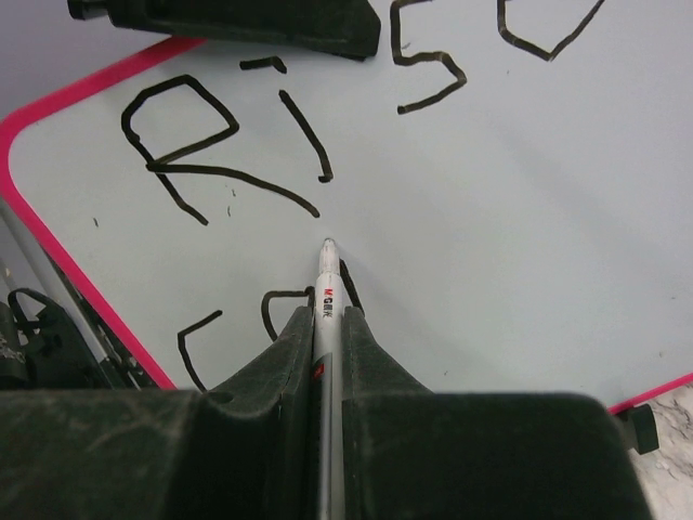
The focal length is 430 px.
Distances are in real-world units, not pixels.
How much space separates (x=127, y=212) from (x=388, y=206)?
0.11 metres

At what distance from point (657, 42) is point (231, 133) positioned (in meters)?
0.18

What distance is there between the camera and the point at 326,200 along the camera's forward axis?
0.18 m

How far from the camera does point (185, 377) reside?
0.20 metres

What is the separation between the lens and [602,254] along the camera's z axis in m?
0.21

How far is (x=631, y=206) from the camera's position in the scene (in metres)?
0.20

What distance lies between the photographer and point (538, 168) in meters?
0.19

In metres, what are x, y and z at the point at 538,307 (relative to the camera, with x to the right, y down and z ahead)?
(0.099, 0.023, 0.221)

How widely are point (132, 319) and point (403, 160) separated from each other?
0.446 feet

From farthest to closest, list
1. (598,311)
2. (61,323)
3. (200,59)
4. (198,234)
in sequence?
(61,323) > (598,311) > (198,234) > (200,59)

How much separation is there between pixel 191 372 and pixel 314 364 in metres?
0.11

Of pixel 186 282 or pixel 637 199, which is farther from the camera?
pixel 637 199

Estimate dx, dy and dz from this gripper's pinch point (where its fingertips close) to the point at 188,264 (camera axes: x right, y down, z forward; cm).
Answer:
(-6.2, -1.9, 3.1)

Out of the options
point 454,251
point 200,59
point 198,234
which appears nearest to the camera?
point 200,59

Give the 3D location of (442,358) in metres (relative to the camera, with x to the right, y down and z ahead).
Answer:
(0.049, 0.050, 0.224)

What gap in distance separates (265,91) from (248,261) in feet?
0.23

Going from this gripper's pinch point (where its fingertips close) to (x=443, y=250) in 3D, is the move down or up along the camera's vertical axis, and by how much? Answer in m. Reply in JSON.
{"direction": "up", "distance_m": 0.025}

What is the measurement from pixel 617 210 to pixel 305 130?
0.508 feet

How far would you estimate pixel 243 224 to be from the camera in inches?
6.97

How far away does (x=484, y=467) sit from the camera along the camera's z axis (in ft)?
0.10

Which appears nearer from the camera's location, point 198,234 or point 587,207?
point 198,234

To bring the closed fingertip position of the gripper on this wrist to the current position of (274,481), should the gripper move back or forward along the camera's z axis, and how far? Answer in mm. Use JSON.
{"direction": "back", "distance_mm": 84}

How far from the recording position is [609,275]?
0.723ft

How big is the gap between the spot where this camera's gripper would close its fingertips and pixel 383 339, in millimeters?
71

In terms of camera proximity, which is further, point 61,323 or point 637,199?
point 61,323

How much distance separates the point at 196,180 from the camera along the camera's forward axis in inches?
6.55

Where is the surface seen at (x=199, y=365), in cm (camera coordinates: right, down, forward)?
(-7.1, 4.9, 20.2)
